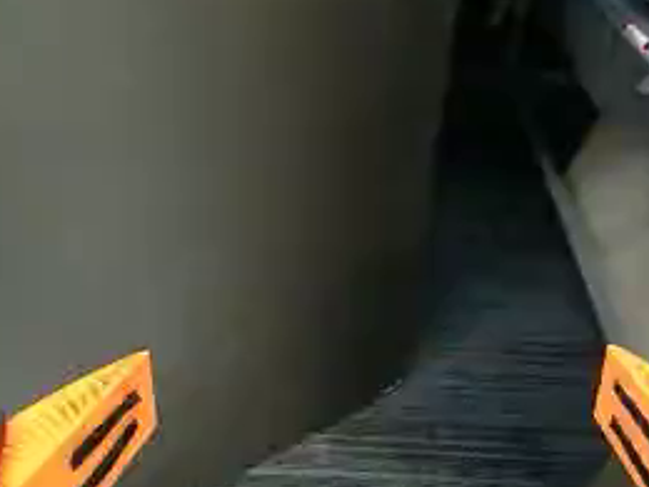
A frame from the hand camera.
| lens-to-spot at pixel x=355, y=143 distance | 80.9 cm |
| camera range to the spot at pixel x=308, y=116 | 73.9 cm |
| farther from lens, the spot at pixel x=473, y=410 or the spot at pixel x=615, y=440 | the spot at pixel x=473, y=410 |
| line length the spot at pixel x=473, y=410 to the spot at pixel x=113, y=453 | 116.9 cm |
